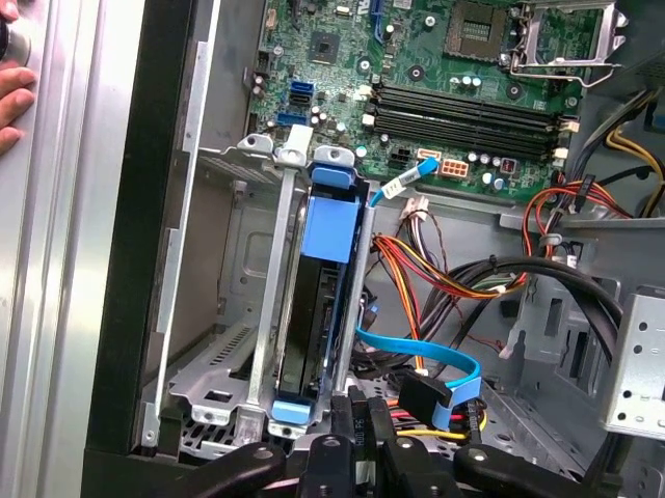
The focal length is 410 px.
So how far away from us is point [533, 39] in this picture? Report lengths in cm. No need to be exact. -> 30 centimeters from the camera.
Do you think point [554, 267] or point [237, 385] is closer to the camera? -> Looks like point [237, 385].
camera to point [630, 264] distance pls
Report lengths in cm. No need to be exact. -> Roughly 23 centimeters.
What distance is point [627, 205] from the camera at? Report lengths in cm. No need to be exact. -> Roughly 32 centimeters.
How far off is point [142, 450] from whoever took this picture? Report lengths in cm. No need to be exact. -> Approximately 17 centimeters.
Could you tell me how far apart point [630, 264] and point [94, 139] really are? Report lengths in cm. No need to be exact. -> roughly 39 centimeters
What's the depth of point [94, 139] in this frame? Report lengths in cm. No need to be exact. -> Roughly 34 centimeters.
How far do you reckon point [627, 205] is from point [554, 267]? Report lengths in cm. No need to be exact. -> The distance is about 13 centimeters.
